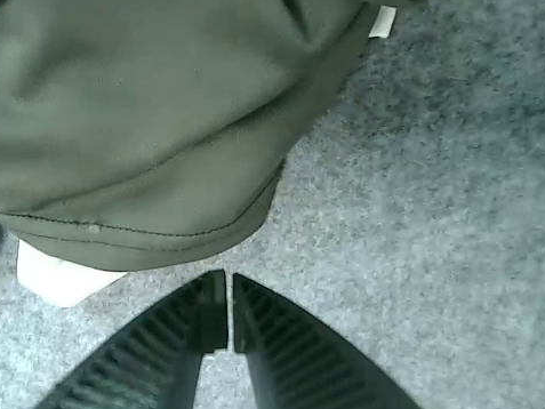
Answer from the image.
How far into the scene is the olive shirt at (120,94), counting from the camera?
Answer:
145 millimetres
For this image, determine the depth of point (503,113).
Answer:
174 millimetres
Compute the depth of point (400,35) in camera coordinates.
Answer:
172 millimetres
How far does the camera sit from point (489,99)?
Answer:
173 millimetres
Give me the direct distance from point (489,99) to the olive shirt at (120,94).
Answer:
118 millimetres
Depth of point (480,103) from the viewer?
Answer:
174 millimetres
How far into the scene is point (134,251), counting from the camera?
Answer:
176 millimetres
